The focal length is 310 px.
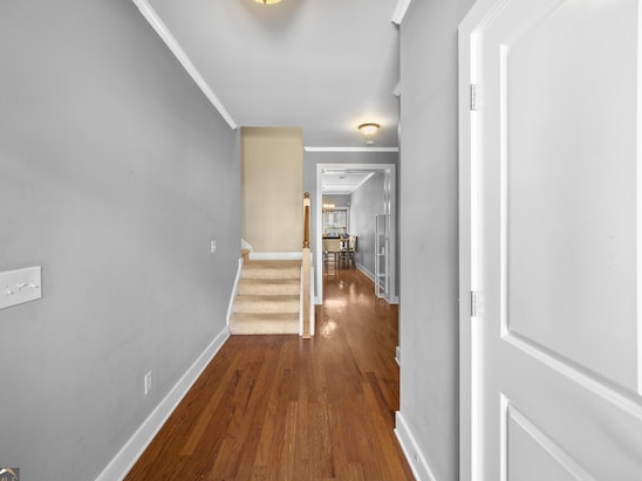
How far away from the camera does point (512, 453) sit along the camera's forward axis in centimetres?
89

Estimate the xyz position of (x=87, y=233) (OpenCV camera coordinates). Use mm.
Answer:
(-1030, -31, 1375)

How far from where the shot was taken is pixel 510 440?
90cm

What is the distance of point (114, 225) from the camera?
1.57m

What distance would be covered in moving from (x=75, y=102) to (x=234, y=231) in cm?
266

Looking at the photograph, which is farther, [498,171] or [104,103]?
[104,103]

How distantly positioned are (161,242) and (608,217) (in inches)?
85.2

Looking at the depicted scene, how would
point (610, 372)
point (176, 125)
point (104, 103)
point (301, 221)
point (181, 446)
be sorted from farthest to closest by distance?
1. point (301, 221)
2. point (176, 125)
3. point (181, 446)
4. point (104, 103)
5. point (610, 372)

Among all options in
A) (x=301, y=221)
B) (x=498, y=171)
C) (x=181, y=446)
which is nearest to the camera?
(x=498, y=171)

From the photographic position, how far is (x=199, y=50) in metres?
2.25

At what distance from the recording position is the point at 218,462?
164 centimetres

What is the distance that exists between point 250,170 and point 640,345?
529cm

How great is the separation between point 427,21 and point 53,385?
2188 millimetres

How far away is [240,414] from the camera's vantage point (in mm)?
2064

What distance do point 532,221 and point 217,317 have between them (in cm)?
306

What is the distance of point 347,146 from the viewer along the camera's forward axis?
4942 mm

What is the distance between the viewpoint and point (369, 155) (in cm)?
509

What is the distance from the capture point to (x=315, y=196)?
5.05 meters

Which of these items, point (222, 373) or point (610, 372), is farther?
point (222, 373)

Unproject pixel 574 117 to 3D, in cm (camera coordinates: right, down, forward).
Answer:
(54, -26, 68)

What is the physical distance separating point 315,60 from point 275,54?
30cm

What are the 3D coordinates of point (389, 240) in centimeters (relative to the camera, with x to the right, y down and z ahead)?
(115, 0, 528)

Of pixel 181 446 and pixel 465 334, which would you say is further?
pixel 181 446
